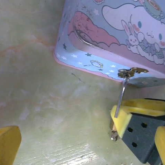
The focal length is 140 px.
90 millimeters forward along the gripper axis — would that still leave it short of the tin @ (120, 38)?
no
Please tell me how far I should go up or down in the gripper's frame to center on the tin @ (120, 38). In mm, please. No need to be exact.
That's 47 millimeters up, gripper frame.
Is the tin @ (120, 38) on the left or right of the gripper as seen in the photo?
Going by the photo, right.
